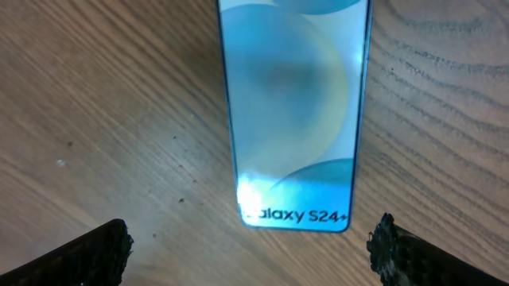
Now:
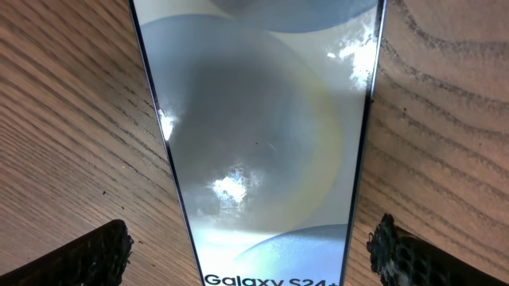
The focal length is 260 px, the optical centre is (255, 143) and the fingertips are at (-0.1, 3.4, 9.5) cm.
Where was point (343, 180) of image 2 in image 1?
[349, 121]
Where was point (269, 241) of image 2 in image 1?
[293, 175]
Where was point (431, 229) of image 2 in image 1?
[419, 169]
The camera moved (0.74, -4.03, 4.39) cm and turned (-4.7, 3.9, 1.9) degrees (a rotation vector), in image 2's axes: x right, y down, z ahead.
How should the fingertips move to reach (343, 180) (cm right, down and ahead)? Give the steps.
In image 1: (349, 121)
Lens distortion: small
Corrected for the turn = (349, 121) rotated by (4.7, -3.9, -1.9) degrees = (329, 97)
Disparity in y = 97 - 180 = -83 px
Pixels from centre = 97 - 143 = -46 px
Depth = (focal length * move down - pixels from centre * move ahead) / disparity = (260 * (-4.03) - (-46) * 4.39) / (-83) = (-1047.8 - (-201.94)) / (-83) = -845.86 / (-83) = 10.2 cm
Right of the camera = (x - centre x) * depth / focal length = (343 - 255) * 10.2 / 260 = 3.5 cm
Down from the camera = (y - centre y) * depth / focal length = (180 - 143) * 10.2 / 260 = 1.5 cm
Offset = (right, down, depth) - fingertips = (3.5, 1.5, 10.2) - (-0.1, 3.4, 9.5) = (3.6, -1.9, 0.7) cm
If I closed now, would that point be between the fingertips? maybe
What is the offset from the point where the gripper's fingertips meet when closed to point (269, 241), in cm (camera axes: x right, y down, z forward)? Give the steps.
In image 1: (293, 175)
Lens distortion: small
Corrected for the turn = (293, 175) rotated by (4.7, -3.9, -1.9) degrees = (276, 152)
Disparity in y = 152 - 241 = -89 px
Pixels from centre = 152 - 143 = 9 px
Depth = (focal length * move down - pixels from centre * move ahead) / disparity = (260 * (-4.03) - 9 * 4.39) / (-89) = (-1047.8 - 39.51) / (-89) = -1087.31 / (-89) = 12.2 cm
Right of the camera = (x - centre x) * depth / focal length = (269 - 255) * 12.2 / 260 = 0.7 cm
Down from the camera = (y - centre y) * depth / focal length = (241 - 143) * 12.2 / 260 = 4.6 cm
Offset = (right, down, depth) - fingertips = (0.7, 4.6, 12.2) - (-0.1, 3.4, 9.5) = (0.8, 1.2, 2.7) cm
If I closed now, would that point be between the fingertips? no
